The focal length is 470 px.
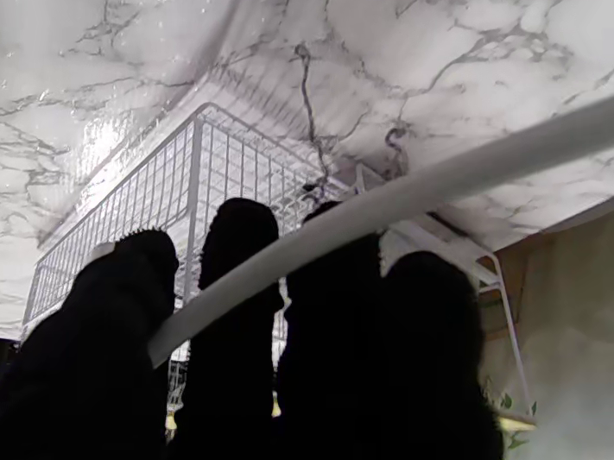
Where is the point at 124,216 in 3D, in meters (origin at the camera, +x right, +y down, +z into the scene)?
(-0.136, -0.011, 0.337)

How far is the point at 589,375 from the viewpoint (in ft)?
2.222

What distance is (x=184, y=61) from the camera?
11.81 inches

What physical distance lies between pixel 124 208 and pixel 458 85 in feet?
0.799

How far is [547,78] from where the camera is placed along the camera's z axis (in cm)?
34.4

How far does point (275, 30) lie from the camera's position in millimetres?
289

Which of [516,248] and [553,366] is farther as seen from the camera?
[516,248]

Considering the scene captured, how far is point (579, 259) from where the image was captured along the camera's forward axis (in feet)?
2.566

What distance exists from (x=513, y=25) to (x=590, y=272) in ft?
1.814

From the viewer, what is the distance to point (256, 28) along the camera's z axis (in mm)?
286

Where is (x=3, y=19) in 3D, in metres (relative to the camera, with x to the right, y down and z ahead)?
(-0.177, -0.125, 0.257)

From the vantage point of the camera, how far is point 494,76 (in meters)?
0.340

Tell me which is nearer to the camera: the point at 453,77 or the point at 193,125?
the point at 193,125

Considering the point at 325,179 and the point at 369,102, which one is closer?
the point at 369,102

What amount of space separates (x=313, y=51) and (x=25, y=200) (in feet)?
1.002

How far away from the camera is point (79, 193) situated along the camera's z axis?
0.416 meters

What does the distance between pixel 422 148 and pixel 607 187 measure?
176 mm
